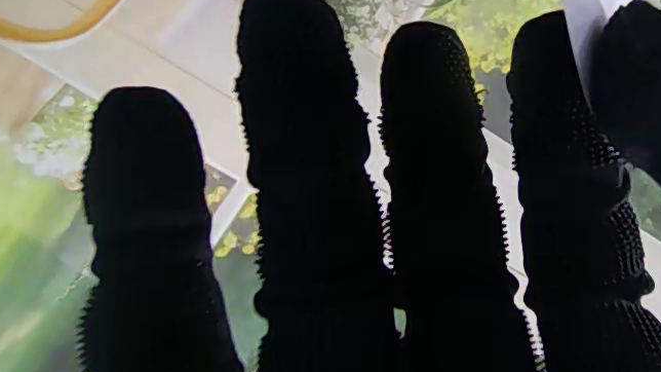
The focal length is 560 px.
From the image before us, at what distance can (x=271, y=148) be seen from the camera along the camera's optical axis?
10.0 cm

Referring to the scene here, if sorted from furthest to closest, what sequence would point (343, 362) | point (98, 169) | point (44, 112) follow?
point (44, 112), point (98, 169), point (343, 362)

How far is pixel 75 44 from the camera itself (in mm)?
402

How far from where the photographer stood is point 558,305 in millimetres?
103

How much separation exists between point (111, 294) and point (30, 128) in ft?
1.036

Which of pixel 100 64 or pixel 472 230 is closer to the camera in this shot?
pixel 472 230

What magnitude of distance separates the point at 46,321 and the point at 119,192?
327mm

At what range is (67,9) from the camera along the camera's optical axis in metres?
0.402

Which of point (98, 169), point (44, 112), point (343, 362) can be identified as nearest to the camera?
point (343, 362)

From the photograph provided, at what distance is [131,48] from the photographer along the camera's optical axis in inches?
16.23

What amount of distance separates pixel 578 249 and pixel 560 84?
32 millimetres

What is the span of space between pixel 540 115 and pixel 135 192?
0.076 metres

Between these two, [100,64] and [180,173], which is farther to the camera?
[100,64]

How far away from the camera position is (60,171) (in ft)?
1.284

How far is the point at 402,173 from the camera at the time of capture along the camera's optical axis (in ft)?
0.351

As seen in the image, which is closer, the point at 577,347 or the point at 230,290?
the point at 577,347

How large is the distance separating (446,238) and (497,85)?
38.5 centimetres

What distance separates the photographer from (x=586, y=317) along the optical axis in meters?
0.099

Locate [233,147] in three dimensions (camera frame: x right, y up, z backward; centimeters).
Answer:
(-6.7, 2.9, -42.5)

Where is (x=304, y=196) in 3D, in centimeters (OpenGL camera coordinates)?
(-0.4, -0.2, -9.8)

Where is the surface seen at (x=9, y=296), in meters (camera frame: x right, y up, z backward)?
(-0.189, -0.064, -0.391)

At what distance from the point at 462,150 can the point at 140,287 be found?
0.212ft

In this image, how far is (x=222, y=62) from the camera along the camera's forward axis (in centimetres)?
42.8
